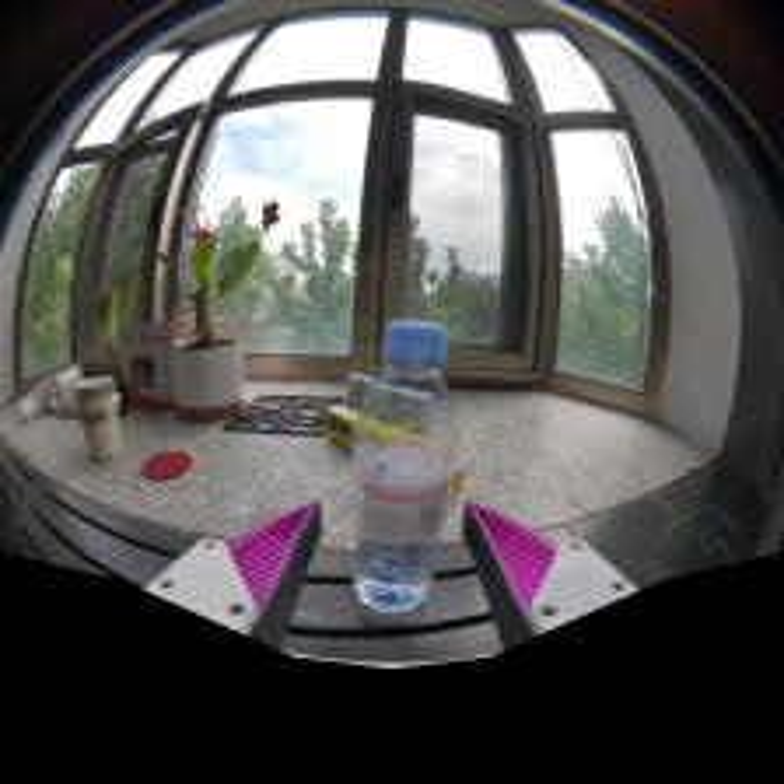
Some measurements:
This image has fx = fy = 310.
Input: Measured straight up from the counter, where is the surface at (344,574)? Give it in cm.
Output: ~0.0 centimetres
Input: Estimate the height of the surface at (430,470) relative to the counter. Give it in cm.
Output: ~14.1 centimetres
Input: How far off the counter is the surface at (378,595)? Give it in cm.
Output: ~2.5 centimetres
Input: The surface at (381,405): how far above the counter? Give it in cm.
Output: ~17.1 centimetres
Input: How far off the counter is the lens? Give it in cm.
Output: ~21.9 centimetres
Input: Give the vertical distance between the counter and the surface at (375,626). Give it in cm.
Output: ~0.0 centimetres
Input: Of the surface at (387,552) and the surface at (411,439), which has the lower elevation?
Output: the surface at (387,552)
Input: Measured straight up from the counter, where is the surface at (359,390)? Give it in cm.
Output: ~6.2 centimetres
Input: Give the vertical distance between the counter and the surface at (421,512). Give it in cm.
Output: ~11.3 centimetres
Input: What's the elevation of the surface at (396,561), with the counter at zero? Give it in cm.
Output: ~7.0 centimetres
